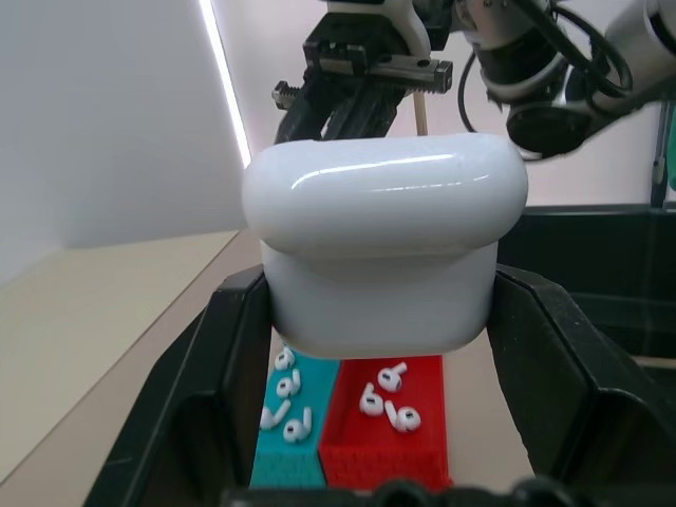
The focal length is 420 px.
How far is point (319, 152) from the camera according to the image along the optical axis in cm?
7.6

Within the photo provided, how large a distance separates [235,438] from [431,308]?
46 millimetres

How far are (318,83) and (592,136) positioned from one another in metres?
0.235

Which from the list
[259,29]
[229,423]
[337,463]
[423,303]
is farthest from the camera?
[259,29]

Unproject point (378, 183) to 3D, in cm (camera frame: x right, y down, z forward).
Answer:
(0.7, -1.2, 7.2)

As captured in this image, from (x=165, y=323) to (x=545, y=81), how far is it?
419 millimetres

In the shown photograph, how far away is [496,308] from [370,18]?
0.160 meters

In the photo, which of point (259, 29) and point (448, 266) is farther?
point (259, 29)

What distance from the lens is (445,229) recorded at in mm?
73

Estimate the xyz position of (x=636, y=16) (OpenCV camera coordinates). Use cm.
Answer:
(18.8, -15.1, 25.8)

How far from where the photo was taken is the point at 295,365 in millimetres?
339

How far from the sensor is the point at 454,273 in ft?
0.276

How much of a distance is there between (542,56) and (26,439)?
18.51 inches

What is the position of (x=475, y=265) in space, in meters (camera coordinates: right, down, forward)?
(0.028, 0.002, 0.083)

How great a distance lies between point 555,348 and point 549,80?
28.5 centimetres

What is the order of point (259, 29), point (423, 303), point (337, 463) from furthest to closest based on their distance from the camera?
point (259, 29) → point (337, 463) → point (423, 303)

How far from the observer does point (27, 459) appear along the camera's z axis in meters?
0.300

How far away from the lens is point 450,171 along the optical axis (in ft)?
0.234

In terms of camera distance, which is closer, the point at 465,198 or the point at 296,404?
the point at 465,198

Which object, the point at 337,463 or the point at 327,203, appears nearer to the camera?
the point at 327,203

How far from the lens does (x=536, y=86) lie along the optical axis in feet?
0.958

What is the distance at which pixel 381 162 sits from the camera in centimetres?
7.3

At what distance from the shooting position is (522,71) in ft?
0.937
